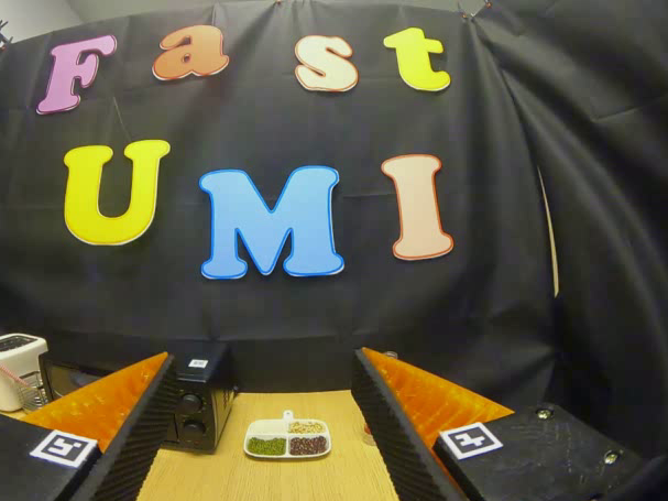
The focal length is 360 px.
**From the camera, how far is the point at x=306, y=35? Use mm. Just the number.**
817

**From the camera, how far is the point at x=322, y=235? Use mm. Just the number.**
790

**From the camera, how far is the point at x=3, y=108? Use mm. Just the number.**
626

